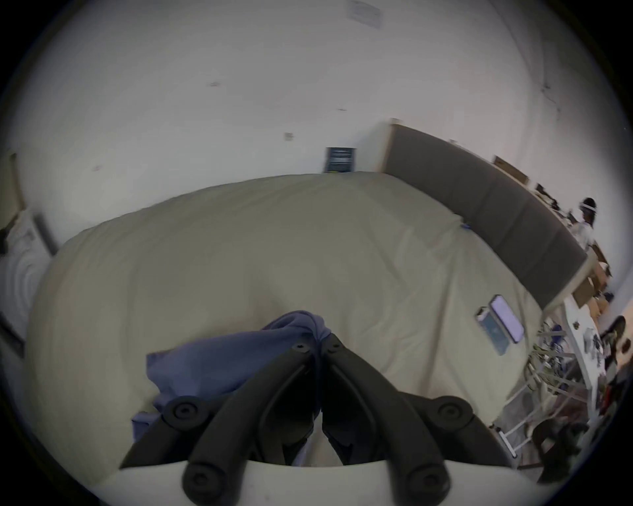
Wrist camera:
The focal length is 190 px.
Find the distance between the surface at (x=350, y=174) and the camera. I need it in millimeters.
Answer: Estimated at 901 mm.
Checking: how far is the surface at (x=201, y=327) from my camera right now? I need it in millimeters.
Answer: Looks like 283 mm.
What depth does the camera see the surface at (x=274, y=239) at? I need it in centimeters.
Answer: Around 48.1 cm.
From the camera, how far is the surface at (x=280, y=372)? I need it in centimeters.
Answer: 7.0 cm, roughly.
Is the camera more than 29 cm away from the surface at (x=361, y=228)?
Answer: yes
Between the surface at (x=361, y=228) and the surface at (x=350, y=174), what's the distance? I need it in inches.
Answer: Roughly 18.7 in.
